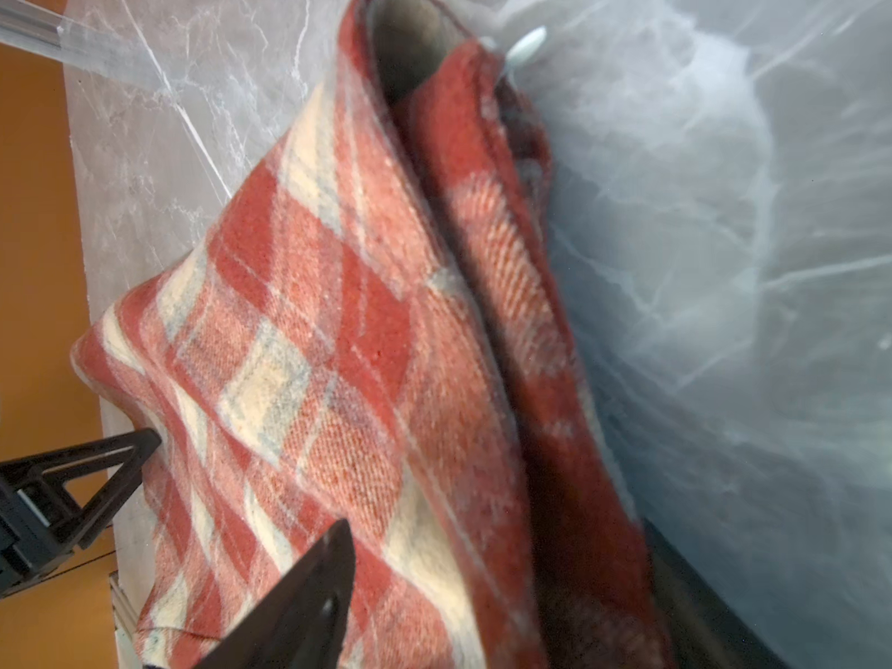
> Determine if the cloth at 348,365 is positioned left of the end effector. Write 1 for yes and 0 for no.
1
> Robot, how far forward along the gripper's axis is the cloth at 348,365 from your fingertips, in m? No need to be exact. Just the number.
0.03
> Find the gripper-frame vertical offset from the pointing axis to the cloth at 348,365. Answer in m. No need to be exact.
up: 0.03
